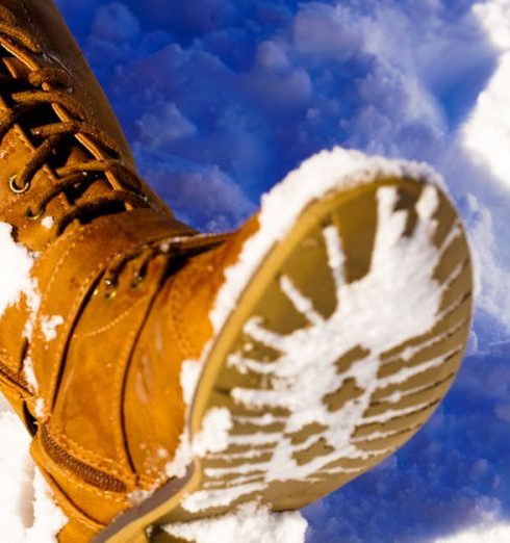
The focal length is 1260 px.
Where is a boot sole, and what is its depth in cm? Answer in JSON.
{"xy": [321, 359], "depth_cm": 43.3}
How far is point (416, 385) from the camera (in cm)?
46.4
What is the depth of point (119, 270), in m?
0.51
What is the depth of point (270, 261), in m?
0.41
